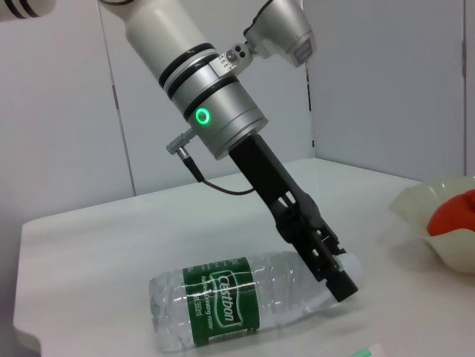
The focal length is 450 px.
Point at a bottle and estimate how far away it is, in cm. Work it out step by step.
Pixel: (203, 304)
Opposite edges: (234, 259), (249, 332)
Size in the image = sqrt((249 - 234)^2 + (332 - 259)^2) = 75 px
Physical size: about 5.9 cm
Distance from the camera = focal length * physical size / size in the image = 450 * 5.9 / 75 = 35.4 cm
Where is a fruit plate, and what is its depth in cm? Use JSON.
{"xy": [418, 202], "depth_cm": 49.3}
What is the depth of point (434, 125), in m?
0.680
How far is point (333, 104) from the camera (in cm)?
90.4
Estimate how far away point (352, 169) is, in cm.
87.3
